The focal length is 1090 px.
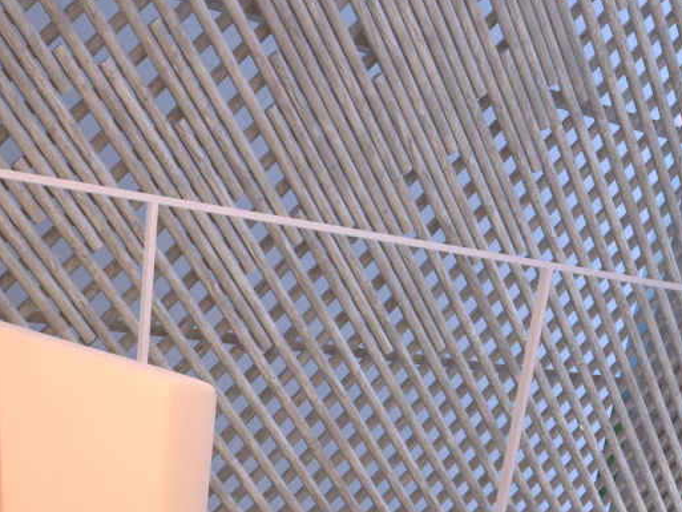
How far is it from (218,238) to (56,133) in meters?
0.48

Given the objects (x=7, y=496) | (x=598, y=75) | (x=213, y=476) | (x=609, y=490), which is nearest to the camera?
(x=7, y=496)

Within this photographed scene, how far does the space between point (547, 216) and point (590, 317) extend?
43cm

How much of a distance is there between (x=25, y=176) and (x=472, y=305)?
3.85 metres

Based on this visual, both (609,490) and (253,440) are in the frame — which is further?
(609,490)

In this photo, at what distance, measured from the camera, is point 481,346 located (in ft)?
12.1

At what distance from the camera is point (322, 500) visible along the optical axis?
3.39 metres

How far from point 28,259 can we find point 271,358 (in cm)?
77

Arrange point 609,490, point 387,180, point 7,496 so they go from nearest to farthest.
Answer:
point 7,496 < point 387,180 < point 609,490

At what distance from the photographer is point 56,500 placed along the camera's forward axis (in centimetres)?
67

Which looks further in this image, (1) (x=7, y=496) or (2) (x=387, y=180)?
(2) (x=387, y=180)

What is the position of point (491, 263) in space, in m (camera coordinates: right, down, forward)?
(0.46, 0.03, 3.70)

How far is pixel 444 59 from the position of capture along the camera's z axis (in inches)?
140

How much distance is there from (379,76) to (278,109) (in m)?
0.32

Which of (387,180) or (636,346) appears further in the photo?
(636,346)

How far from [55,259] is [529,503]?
1834 mm

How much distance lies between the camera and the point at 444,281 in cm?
361

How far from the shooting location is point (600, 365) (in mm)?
4006

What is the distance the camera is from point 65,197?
2.95 meters

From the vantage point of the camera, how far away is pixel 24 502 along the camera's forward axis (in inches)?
29.4

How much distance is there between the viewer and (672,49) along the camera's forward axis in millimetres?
4046

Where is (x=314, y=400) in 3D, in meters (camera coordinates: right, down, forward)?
(-0.07, 0.38, 3.37)

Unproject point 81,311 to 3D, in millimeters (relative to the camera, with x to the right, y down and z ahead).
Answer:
(-654, 121, 2972)
